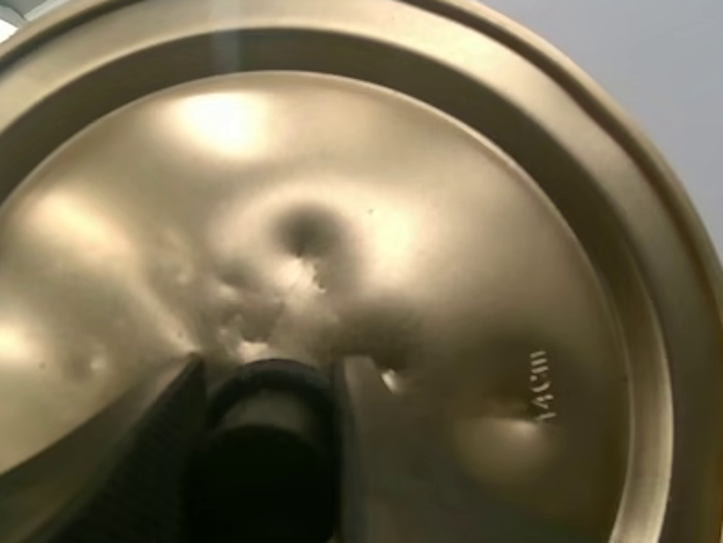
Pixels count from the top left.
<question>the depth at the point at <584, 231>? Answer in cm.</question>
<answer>approx. 13.7 cm</answer>
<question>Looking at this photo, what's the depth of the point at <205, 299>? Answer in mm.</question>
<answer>approx. 136 mm</answer>
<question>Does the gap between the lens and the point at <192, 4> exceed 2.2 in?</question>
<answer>yes</answer>
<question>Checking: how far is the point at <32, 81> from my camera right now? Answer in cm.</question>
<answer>approx. 12.8 cm</answer>
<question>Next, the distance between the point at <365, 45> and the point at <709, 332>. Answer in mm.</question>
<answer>approx. 83 mm</answer>
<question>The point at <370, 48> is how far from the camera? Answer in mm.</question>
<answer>approx. 131 mm</answer>
